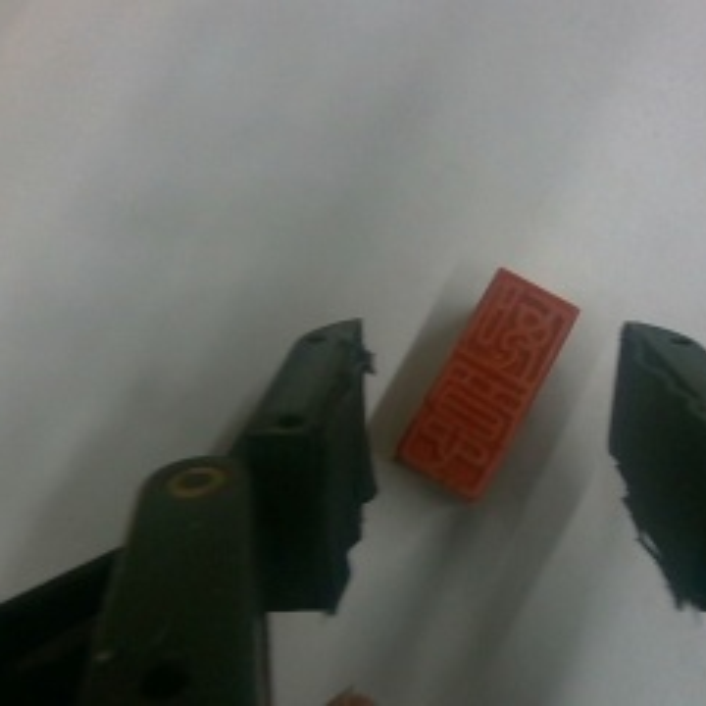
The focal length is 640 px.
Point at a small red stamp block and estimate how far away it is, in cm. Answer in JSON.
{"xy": [460, 433], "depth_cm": 10.7}
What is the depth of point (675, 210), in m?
0.13
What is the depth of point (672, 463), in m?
0.08
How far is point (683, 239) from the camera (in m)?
0.13
